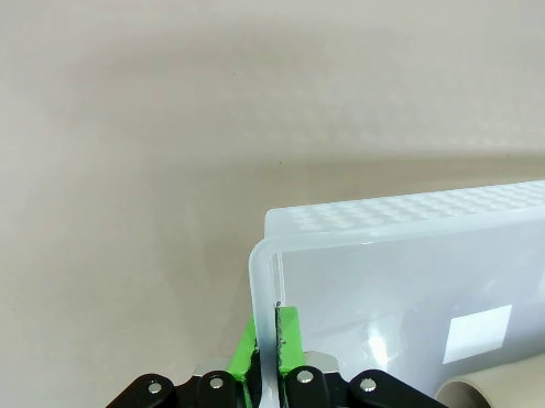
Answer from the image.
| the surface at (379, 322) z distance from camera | 22.4 cm |
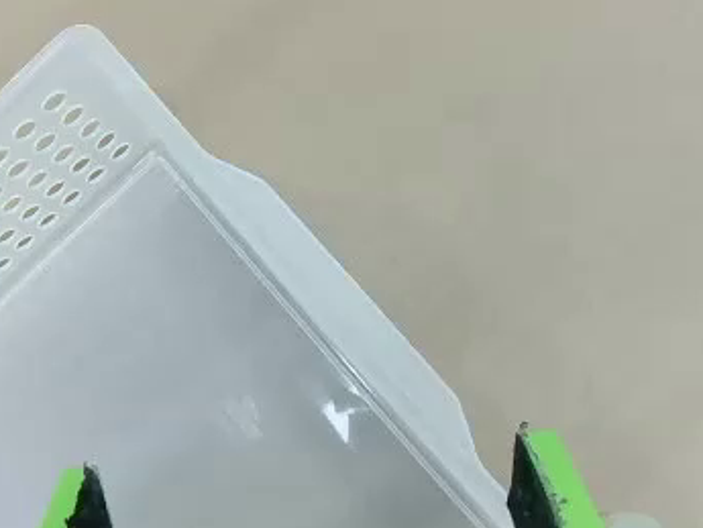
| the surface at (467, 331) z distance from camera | 23.8 cm |
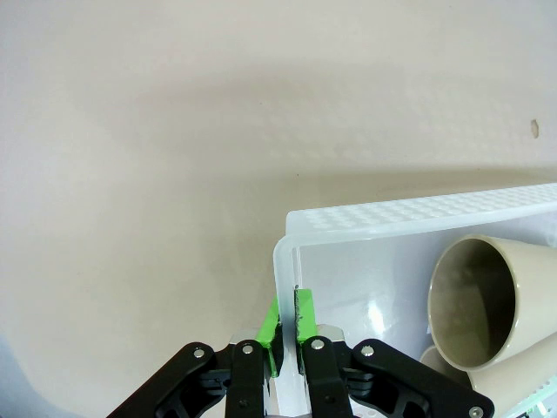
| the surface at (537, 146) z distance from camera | 19.2 cm |
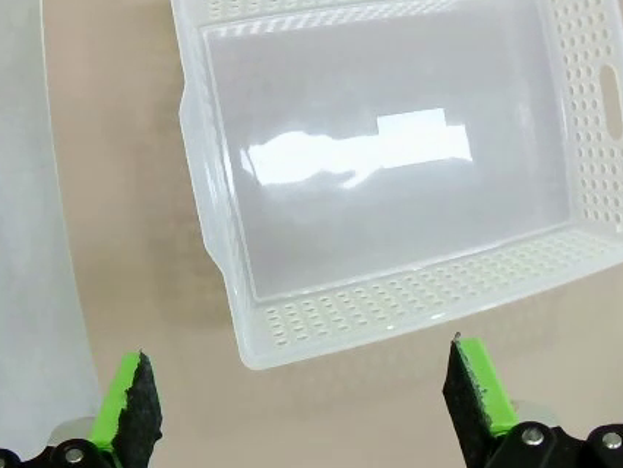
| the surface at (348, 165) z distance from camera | 34.8 cm |
